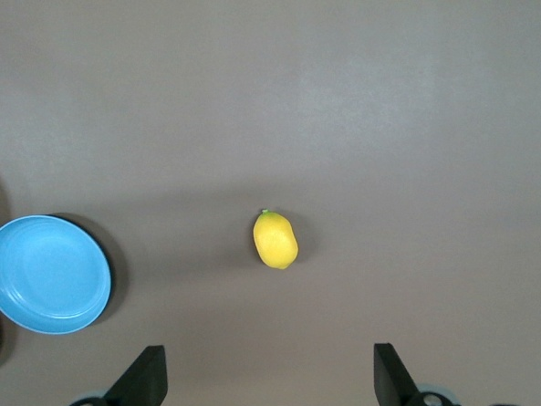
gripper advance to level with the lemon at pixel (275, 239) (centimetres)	34.5
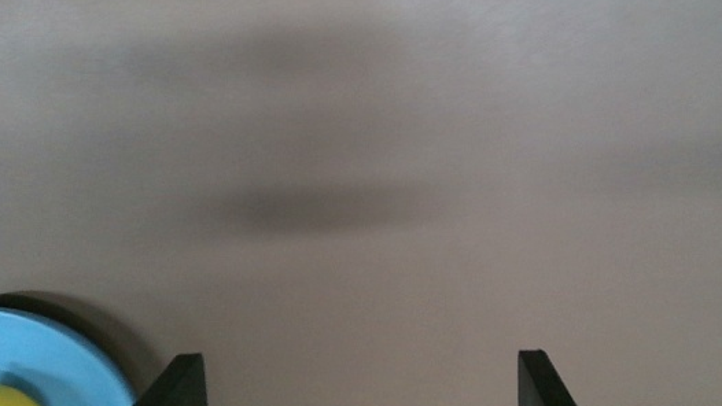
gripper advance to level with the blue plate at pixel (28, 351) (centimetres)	21.3
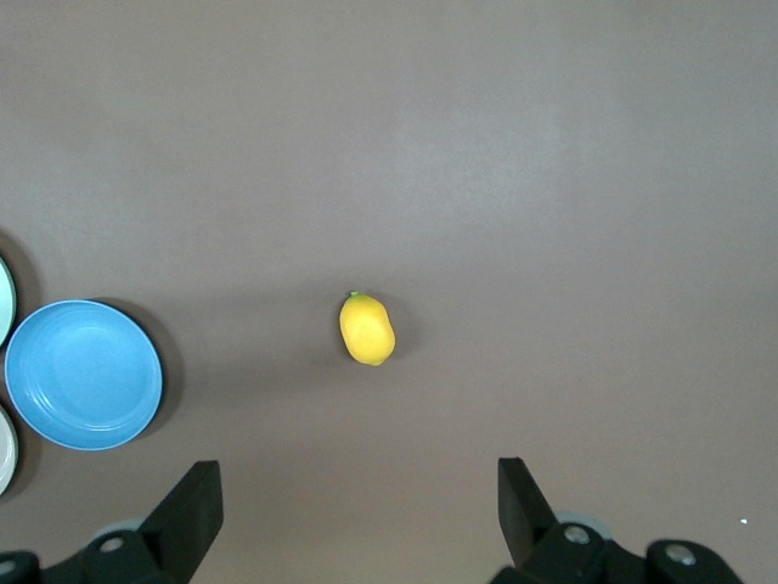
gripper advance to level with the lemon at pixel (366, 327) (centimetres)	38.4
